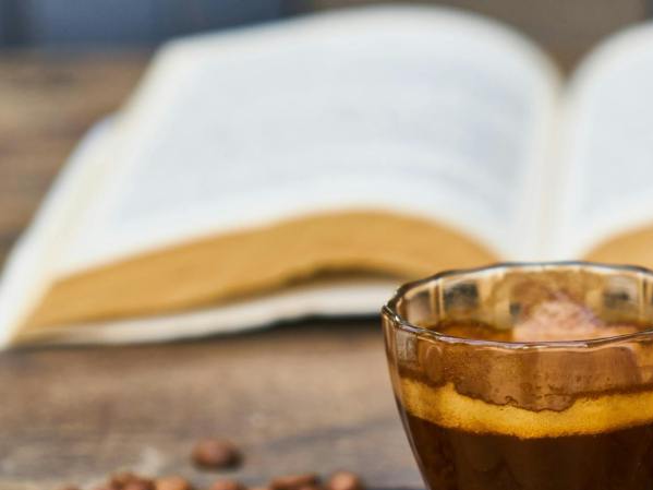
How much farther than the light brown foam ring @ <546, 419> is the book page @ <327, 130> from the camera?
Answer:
283 mm.
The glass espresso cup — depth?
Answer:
383 mm.
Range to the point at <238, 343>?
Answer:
605 mm.
